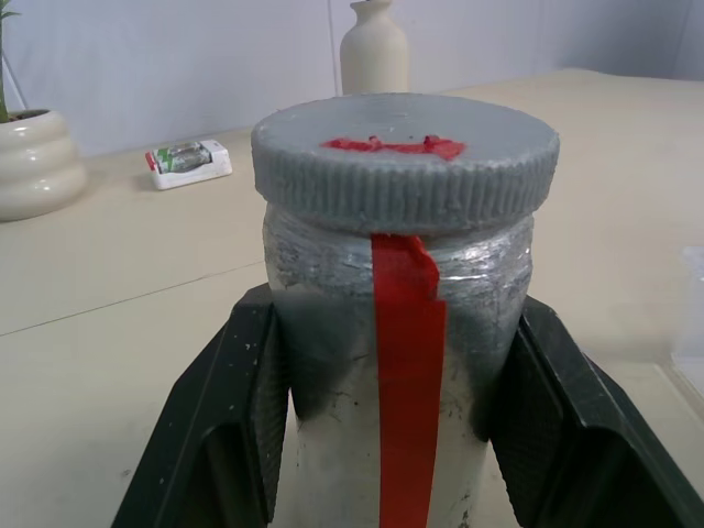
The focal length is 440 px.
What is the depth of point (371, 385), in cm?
6.4
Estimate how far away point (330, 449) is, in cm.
7.6
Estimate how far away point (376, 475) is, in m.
0.072
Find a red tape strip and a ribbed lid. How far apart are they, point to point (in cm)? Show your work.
Red tape strip: pixel (411, 316), depth ≈ 5.9 cm
Ribbed lid: pixel (382, 191), depth ≈ 5.4 cm
Gap in the image plane ≈ 1.7 cm
Depth gap = 5.9 - 5.4 = 0.5 cm
Straight-line distance = √(gap in the image plane² + depth gap²) = √(1.7² + 0.5²) = 1.8 cm
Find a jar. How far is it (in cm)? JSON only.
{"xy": [468, 206], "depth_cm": 5.5}
